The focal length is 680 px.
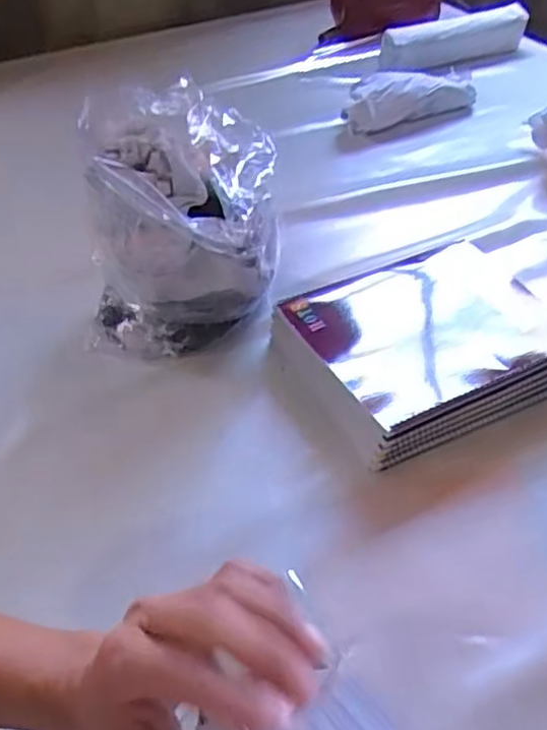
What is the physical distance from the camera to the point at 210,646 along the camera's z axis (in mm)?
230

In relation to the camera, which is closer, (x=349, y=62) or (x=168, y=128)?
(x=168, y=128)

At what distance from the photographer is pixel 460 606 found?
52.0cm

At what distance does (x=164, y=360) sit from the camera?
72.3cm

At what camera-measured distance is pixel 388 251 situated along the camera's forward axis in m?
0.854

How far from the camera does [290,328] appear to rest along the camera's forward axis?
69.6 centimetres

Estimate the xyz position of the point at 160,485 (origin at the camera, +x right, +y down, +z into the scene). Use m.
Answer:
(-0.121, 0.129, 0.724)

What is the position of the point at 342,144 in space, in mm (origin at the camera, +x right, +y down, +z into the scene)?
(107, -343, 1068)

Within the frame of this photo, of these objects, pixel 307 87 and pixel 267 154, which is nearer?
pixel 267 154

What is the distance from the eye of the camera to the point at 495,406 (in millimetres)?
650

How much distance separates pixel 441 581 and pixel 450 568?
1.4 centimetres

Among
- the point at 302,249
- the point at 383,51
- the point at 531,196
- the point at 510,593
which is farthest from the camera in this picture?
the point at 383,51

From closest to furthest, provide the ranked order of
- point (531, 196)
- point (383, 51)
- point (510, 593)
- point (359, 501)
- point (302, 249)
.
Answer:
point (510, 593) → point (359, 501) → point (302, 249) → point (531, 196) → point (383, 51)

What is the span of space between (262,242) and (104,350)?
0.224m

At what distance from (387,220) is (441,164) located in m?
0.178

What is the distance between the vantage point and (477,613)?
0.515 m

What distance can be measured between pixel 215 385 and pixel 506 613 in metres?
0.339

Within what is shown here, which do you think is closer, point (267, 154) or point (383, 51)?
point (267, 154)

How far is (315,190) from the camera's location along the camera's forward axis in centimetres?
95.3

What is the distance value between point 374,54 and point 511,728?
3.776 feet

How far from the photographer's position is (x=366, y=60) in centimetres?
125.9

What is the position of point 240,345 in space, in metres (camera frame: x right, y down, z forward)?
(-0.035, -0.021, 0.719)

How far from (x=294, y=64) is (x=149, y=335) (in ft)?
2.471
